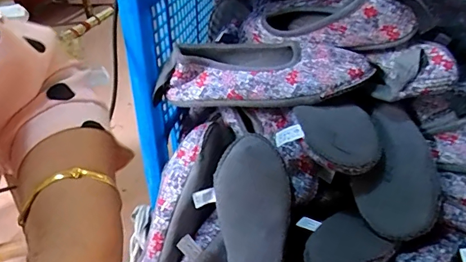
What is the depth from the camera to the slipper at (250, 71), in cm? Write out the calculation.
Edges: (158, 75), (375, 71)
True size across the line of sight ≈ 27.1 cm
Size in the image = √((375 − 158)² + (75 − 71)²) = 217 px
Focal length ≈ 420 px
Depth = focal length × true size ÷ size in the image = 420 × 27.1 ÷ 217 = 52.5 cm
